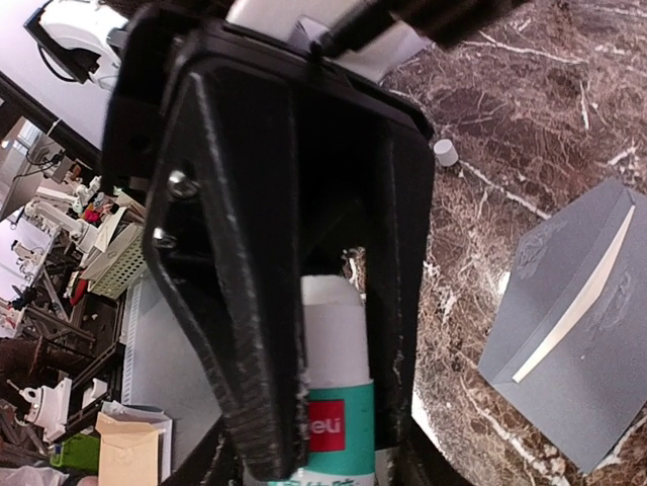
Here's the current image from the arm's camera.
in the picture how much farther away the surface at (114, 250) is than the surface at (182, 408)
No need to be exact.
Answer:
about 25 centimeters
Range to the surface at (28, 318)? No need to be exact.
Answer:
about 229 centimeters
At what distance from the camera does the surface at (344, 201) appear? No need to be exact.
Answer:
about 9 centimeters
Has the surface at (426, 405) got more than 12 centimeters of space between it and the camera?
Answer:
yes
Let me know the depth of the surface at (582, 411). No need to be exact.
Answer:
about 18 centimeters
Tell me the distance from the viewpoint to the surface at (157, 444). No need to be exact.
Answer:
about 40 centimeters
